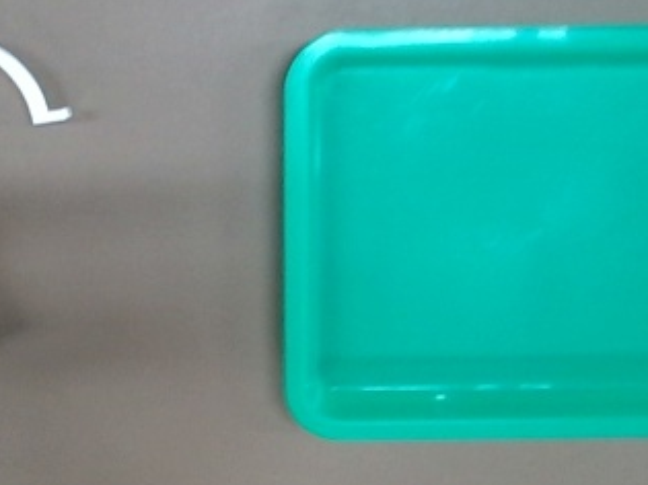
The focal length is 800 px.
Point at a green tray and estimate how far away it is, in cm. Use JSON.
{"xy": [550, 229], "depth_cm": 52.2}
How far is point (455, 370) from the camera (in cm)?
54.3
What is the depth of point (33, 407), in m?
0.554
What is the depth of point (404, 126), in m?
0.511
